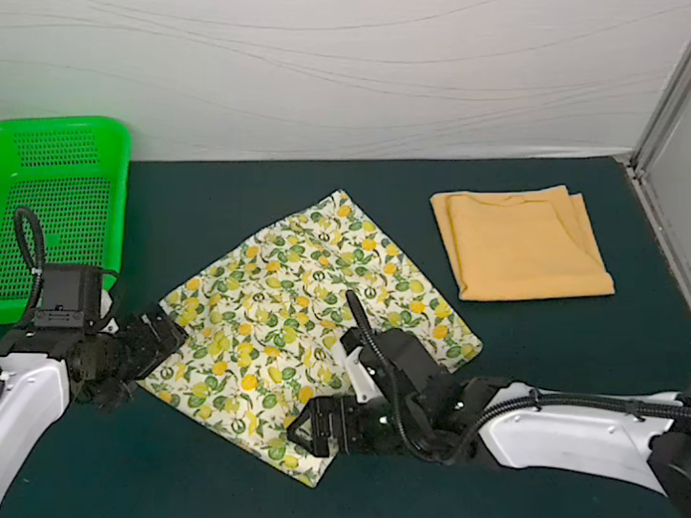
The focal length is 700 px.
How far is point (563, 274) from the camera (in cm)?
106.4
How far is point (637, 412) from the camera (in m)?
0.518
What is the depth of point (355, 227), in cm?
114.1
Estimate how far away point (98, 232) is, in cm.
102.0
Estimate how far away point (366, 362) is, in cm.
72.8
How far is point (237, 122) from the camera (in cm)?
120.8
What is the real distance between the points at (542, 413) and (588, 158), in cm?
78.6
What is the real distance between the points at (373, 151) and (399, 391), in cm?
63.2
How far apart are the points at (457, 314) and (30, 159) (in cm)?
75.6
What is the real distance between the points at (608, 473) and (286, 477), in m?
0.431
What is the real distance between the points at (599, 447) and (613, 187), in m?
0.806
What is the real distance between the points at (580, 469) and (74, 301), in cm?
49.0
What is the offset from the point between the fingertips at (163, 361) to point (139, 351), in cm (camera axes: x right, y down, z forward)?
-1.0, -3.0, -10.0
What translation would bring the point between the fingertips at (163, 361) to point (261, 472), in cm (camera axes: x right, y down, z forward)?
12.5, 14.1, -0.7
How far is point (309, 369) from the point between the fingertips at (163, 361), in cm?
20.1
